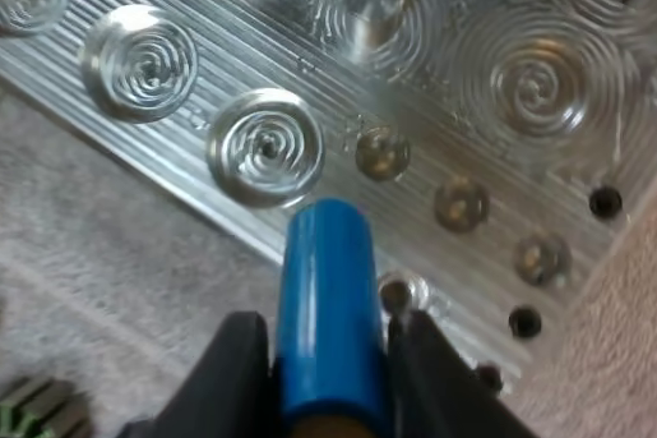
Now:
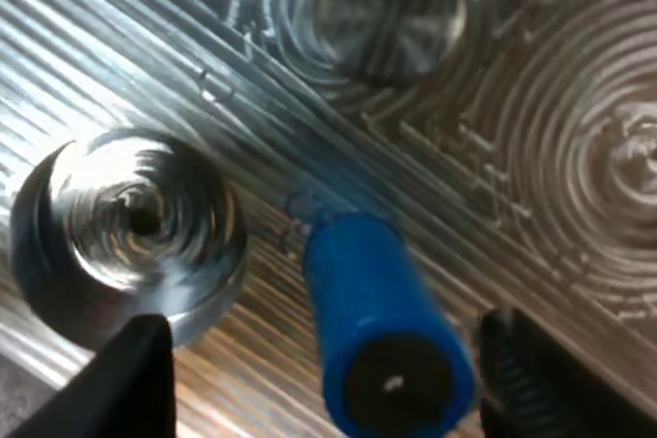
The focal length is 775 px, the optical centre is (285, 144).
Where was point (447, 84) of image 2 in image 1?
[421, 55]
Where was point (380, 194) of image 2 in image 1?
[393, 114]
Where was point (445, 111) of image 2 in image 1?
[421, 71]
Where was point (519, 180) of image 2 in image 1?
[465, 102]
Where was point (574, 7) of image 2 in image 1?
[481, 12]
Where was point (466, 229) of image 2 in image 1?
[439, 129]
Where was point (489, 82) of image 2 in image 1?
[443, 52]
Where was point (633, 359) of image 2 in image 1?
[540, 197]
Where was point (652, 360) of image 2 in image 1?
[551, 197]
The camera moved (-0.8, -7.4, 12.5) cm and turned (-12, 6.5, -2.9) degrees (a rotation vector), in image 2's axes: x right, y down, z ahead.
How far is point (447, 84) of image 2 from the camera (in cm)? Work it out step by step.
Match in image 1: (421, 55)
Lens distortion: small
Without the rotation = (421, 55) rotated by (12, -6.5, 2.9) degrees = (344, -109)
Shift in y = -109 − 84 = -193 px
Pixels from centre = -109 − 144 = -253 px
Depth = (focal length × move down − pixels from centre × move ahead) / shift = (775 × (-7.4) − (-253) × 12.5) / (-193) = (-5735 − (-3162.5)) / (-193) = -2572.5 / (-193) = 13.3 cm
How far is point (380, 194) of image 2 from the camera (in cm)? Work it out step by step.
Match in image 1: (393, 114)
Lens distortion: small
Without the rotation = (393, 114) rotated by (12, -6.5, 2.9) degrees = (312, -48)
Shift in y = -48 − 194 = -242 px
Pixels from centre = -48 − 144 = -192 px
Depth = (focal length × move down − pixels from centre × move ahead) / shift = (775 × (-7.4) − (-192) × 12.5) / (-242) = (-5735 − (-2400)) / (-242) = -3335 / (-242) = 13.8 cm
